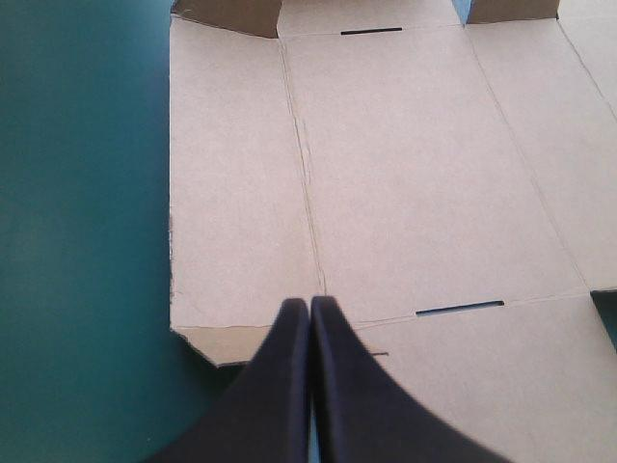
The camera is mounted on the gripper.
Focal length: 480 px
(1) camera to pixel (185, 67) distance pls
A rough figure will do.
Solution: 40 cm
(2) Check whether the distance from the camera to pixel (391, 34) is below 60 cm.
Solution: yes
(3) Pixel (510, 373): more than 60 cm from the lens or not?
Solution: no
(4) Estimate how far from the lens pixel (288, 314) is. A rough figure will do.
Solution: 10 cm
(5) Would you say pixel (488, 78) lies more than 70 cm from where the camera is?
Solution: no
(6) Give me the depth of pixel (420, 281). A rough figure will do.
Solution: 32 cm
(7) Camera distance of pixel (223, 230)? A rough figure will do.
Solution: 32 cm
